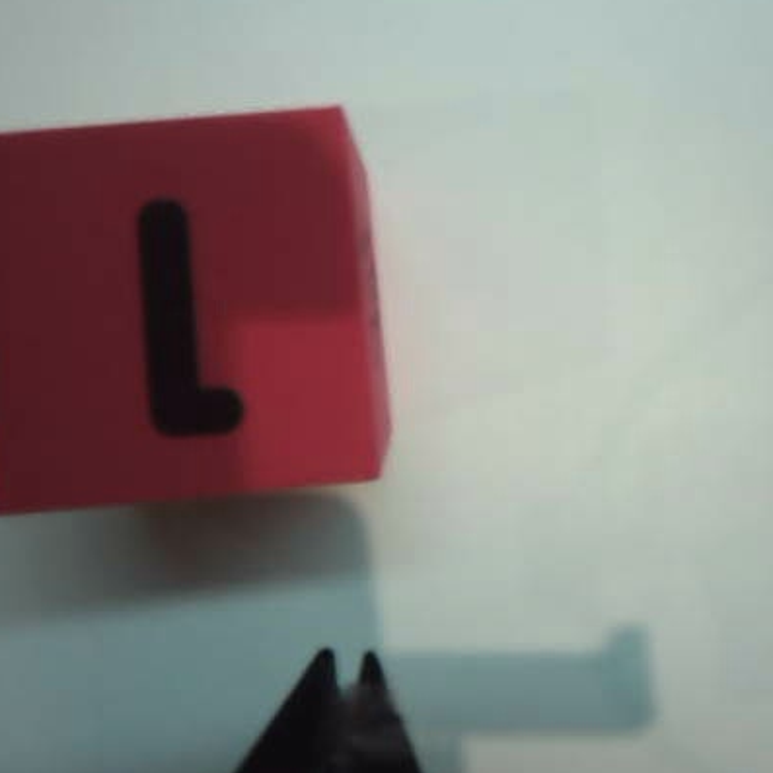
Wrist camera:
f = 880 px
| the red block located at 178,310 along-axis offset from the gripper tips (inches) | 1.5 |
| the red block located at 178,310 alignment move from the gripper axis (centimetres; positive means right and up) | [-2.4, 2.6] |
